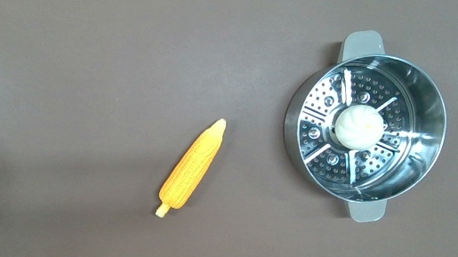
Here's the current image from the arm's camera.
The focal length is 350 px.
**Question:** Would the corn go between two walls 3 inches apart? Write 1 for yes and 0 for no.
**Answer:** 1

**Question:** How long is the corn at its longest point?
**Answer:** 8.4 inches

**Question:** Please report the distance between the lens and the corn.
**Answer:** 23.9 inches

